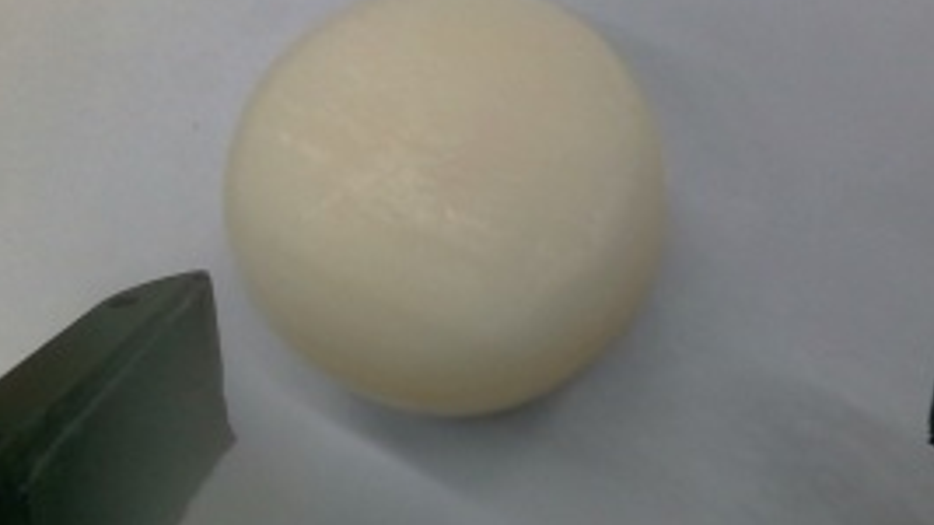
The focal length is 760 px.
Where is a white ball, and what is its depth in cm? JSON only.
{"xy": [449, 201], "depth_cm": 10.7}
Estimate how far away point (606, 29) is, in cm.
15.4
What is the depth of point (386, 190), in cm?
10.8
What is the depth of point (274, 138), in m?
0.11
